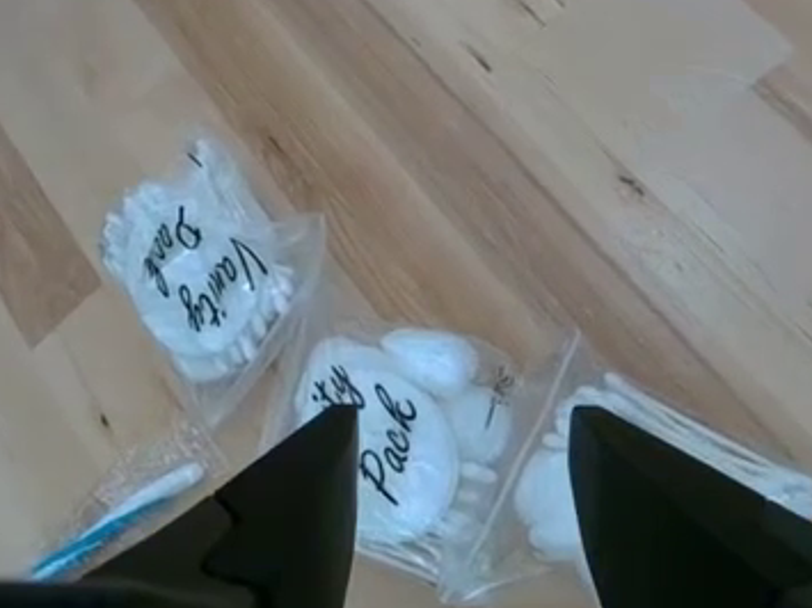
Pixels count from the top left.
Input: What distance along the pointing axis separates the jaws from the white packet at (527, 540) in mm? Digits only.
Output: 107
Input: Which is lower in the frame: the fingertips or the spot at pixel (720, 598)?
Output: the spot at pixel (720, 598)
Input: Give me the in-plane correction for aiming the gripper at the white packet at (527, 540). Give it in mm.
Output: right: 33, then down: 103
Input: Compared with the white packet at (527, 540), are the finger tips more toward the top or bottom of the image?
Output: top
